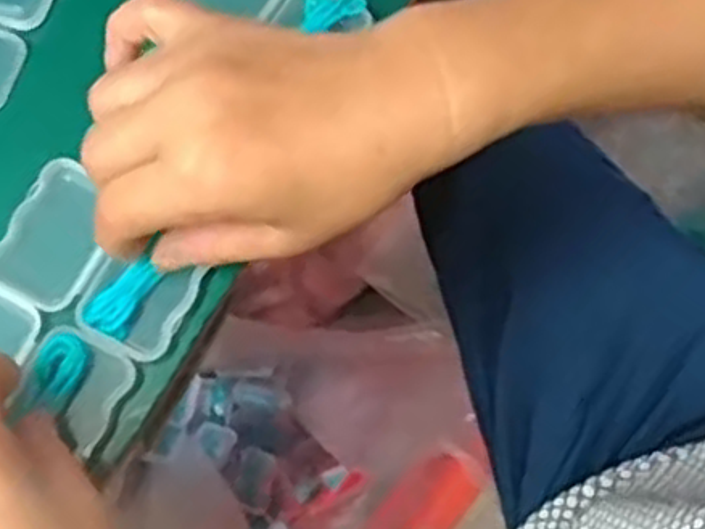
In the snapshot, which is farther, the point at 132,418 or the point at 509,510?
the point at 509,510

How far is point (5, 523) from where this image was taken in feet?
0.885

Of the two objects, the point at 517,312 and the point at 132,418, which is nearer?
the point at 132,418

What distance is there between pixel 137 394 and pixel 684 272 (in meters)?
0.331

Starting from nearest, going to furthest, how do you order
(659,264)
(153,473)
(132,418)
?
(132,418) < (659,264) < (153,473)

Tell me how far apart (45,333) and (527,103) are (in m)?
0.188

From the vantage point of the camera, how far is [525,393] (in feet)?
1.869

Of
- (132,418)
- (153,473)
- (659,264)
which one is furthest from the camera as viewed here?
(153,473)

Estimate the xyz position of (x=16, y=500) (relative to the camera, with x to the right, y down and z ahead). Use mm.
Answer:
(-93, 65, 274)

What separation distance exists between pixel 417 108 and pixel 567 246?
256mm

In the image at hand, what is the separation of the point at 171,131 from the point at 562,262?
0.975 feet

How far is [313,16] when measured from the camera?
1.329ft

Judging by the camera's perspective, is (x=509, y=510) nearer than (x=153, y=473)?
Yes

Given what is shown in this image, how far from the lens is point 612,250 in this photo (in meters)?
0.548

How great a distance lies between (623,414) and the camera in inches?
21.54

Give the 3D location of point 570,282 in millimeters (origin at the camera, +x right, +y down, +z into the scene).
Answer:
(116, 9, 549)

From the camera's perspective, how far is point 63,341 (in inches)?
13.81

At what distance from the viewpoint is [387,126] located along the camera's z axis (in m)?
0.311

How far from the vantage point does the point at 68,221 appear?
379 mm

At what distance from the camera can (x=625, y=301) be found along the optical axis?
1.780 feet

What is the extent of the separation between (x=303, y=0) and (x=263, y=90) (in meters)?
0.112

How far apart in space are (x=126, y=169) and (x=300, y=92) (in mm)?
62

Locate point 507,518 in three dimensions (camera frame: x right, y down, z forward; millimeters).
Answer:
(84, 139, 570)
